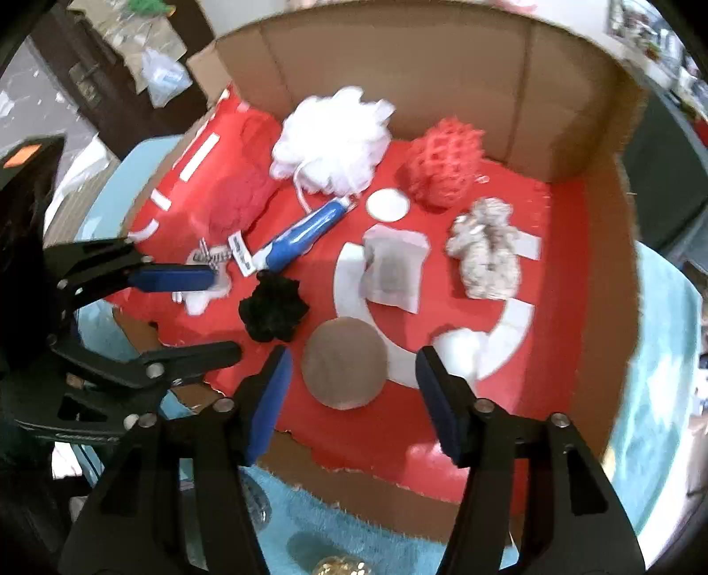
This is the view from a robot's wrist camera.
which is deeper the spot at (367, 396) or the spot at (187, 109)
spot at (187, 109)
Estimate the distance from the camera to the spot at (470, 74). Measure in meters. Digits only.
0.135
Give me the depth of the spot at (423, 458). Measure in meters. Digits only.
0.130
